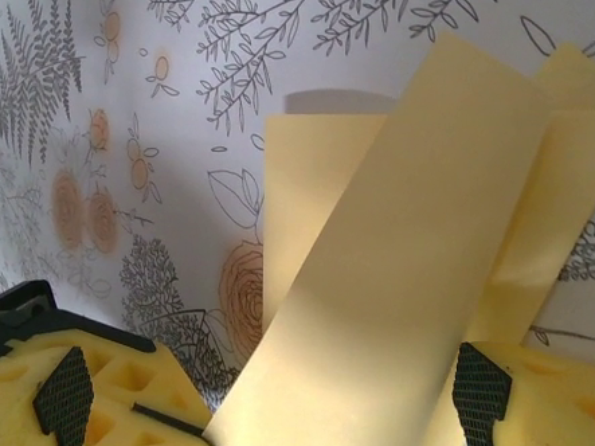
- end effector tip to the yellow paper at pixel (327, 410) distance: 1.8 cm
